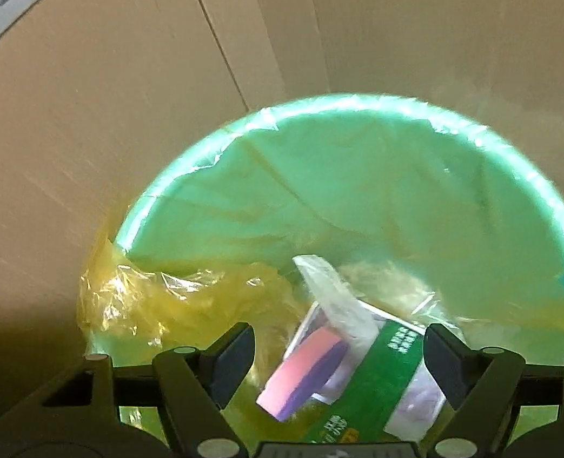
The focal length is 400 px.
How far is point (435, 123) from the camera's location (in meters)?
0.22

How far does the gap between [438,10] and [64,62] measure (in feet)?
0.71

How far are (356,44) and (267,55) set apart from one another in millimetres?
78

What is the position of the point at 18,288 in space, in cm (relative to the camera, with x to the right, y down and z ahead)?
(-19.4, 4.2, 24.6)

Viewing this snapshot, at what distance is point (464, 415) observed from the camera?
6.1 cm

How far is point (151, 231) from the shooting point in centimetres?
25.8

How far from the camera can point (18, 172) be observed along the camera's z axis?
209mm

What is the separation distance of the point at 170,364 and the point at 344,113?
202 mm

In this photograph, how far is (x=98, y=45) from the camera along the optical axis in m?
0.21

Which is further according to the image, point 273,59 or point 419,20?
point 273,59

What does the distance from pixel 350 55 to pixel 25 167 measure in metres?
0.24

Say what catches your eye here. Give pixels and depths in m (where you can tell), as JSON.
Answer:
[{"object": "green bin", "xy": [442, 123], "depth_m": 0.221}, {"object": "yellow liner", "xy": [182, 296]}, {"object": "foil snack wrapper", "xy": [333, 377]}]

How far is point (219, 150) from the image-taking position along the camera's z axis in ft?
0.86

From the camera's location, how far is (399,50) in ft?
0.78

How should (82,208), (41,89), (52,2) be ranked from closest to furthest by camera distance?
(52,2)
(41,89)
(82,208)

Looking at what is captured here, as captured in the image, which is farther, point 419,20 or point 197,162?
point 197,162

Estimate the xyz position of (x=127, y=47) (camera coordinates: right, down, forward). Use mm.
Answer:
(-100, -112, 222)

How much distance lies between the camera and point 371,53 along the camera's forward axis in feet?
0.85
